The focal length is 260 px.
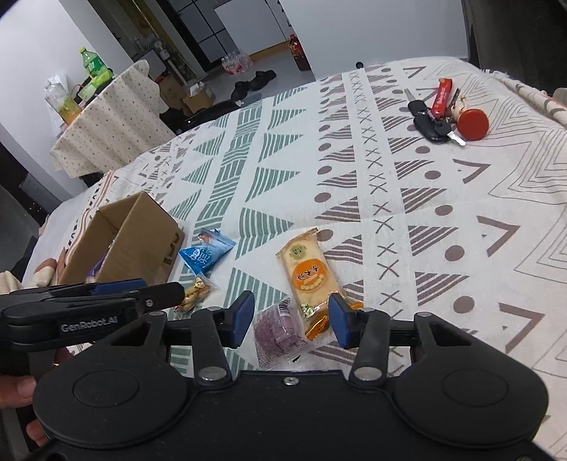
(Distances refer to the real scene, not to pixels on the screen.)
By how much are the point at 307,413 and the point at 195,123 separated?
4.658 feet

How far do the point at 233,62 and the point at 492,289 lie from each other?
2.724m

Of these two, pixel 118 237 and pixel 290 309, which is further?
pixel 118 237

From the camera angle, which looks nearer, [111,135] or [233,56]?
[111,135]

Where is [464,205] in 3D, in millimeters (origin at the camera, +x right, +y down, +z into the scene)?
(169, -26, 217)

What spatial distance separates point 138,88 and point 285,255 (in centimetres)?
102.4

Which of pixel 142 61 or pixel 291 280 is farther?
pixel 142 61

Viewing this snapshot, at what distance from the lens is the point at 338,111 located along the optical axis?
0.386m

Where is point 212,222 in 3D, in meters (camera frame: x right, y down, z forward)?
(-0.110, -0.014, 0.358)

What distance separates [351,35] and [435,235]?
137.1 cm

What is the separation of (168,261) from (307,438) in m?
0.348

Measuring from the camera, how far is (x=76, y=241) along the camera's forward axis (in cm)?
60.9

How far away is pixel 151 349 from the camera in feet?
0.204

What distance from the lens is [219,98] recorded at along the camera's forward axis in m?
2.035

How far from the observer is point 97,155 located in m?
0.790

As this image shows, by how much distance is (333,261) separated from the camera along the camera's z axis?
0.251 m

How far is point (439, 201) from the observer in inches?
9.15

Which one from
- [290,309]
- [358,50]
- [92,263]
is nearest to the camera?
[290,309]

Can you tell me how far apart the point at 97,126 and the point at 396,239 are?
3.417ft

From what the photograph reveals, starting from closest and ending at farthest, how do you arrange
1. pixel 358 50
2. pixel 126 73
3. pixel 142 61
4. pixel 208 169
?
pixel 208 169, pixel 126 73, pixel 142 61, pixel 358 50

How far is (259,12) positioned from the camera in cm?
186.6

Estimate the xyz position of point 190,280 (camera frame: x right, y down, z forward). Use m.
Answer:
(-0.128, 0.061, 0.316)

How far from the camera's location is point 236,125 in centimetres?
52.2
